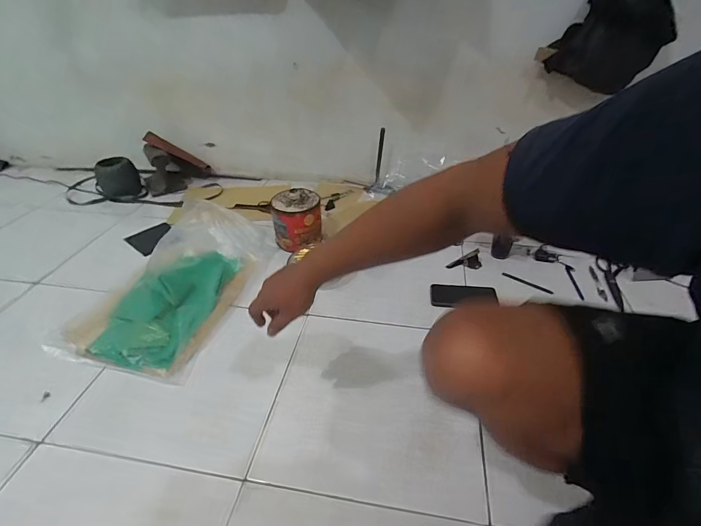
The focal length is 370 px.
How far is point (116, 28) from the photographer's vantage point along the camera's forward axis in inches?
51.73

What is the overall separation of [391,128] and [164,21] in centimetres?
87.7

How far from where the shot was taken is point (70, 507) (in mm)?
596

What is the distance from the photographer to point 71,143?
68.93 inches

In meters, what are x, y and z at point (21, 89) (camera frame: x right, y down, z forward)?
(-1.397, -0.738, 1.578)

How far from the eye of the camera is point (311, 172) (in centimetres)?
166.9

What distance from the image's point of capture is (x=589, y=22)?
1139mm

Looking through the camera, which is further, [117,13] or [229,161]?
[229,161]

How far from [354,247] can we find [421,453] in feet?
1.37

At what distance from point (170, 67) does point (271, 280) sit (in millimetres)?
1234

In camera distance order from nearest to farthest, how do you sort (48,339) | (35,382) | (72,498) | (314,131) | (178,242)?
1. (72,498)
2. (35,382)
3. (48,339)
4. (178,242)
5. (314,131)

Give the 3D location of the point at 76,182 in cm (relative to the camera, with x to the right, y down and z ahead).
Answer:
(-114.7, -33.7, 155.4)

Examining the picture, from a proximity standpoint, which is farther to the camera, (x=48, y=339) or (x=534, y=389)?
(x=48, y=339)

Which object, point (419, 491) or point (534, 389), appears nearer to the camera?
point (534, 389)

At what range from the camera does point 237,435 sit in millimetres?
694

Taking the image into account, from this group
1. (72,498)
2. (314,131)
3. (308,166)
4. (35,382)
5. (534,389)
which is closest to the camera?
(534,389)

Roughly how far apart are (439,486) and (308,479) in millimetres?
221

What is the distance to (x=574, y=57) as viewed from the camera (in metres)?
1.22

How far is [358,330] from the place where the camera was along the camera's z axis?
35.34 inches

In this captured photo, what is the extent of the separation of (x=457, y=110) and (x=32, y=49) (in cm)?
166.2

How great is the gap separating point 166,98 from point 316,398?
4.568 feet

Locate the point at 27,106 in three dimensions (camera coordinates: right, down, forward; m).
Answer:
(-1.408, -0.681, 1.618)

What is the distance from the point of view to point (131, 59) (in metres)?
1.40
